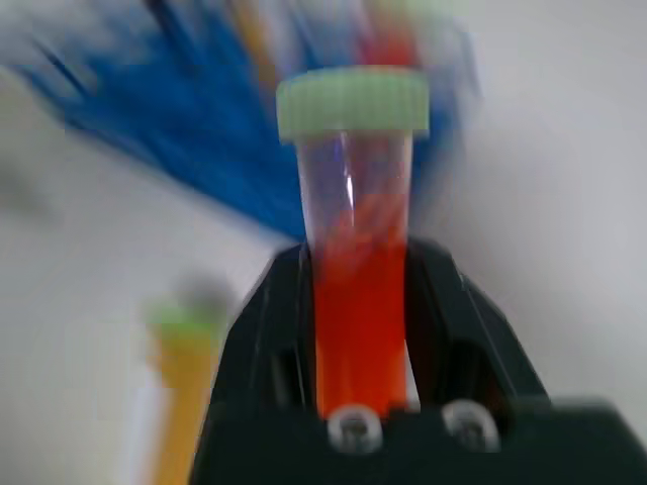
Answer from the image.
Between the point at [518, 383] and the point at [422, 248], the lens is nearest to the point at [518, 383].
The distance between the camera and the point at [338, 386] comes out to 9.7 centimeters.
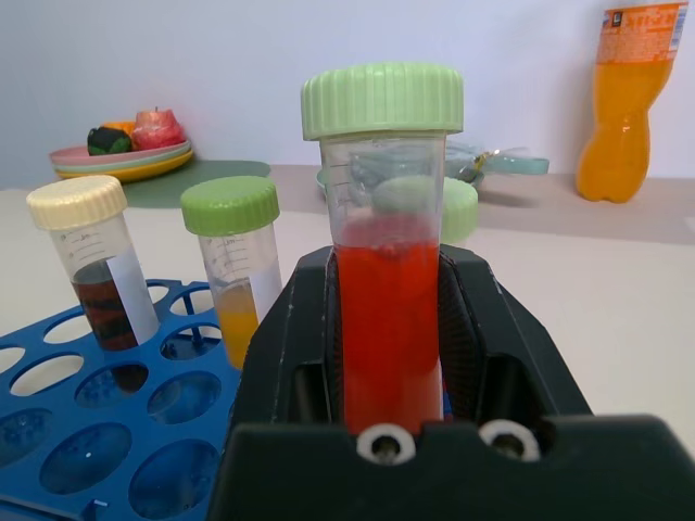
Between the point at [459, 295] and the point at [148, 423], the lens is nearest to the point at [459, 295].
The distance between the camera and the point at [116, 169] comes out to 61.0 centimeters.
